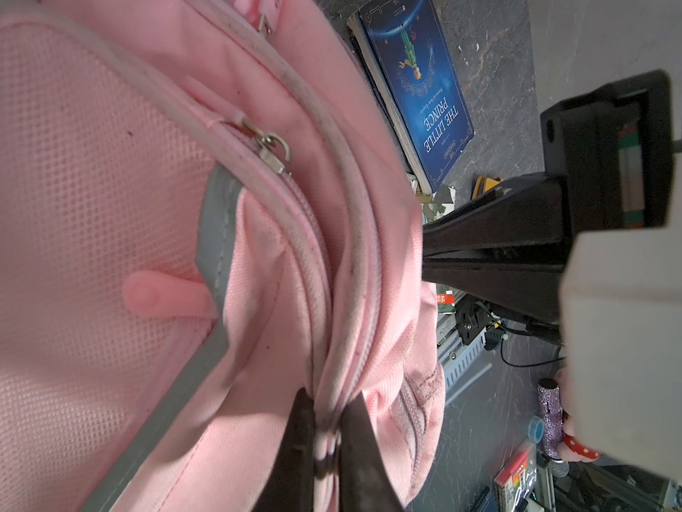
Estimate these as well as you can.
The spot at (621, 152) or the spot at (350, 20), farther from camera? spot at (350, 20)
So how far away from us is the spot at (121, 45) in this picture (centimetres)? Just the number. 6.9
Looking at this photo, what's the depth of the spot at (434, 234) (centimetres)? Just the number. 13.1
